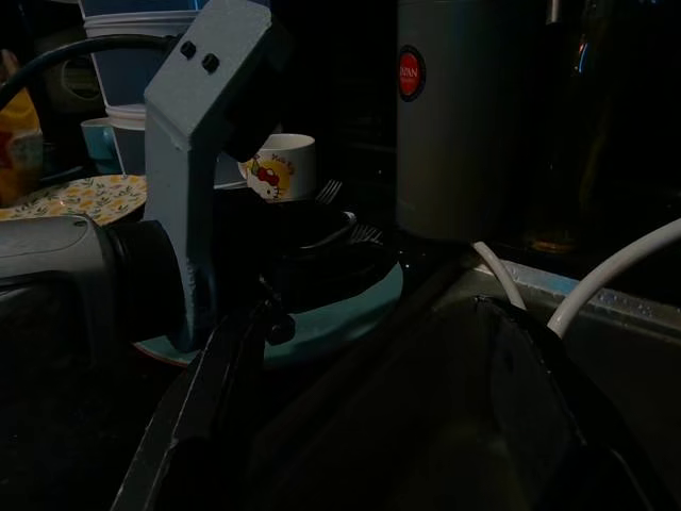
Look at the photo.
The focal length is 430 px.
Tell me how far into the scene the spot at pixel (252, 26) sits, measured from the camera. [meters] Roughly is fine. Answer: 0.13 m
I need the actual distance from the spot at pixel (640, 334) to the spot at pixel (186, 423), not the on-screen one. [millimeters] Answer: 402 mm
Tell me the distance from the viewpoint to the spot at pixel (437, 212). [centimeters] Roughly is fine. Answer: 43 cm
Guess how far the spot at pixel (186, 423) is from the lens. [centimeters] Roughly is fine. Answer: 7 cm
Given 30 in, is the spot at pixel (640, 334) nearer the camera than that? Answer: Yep
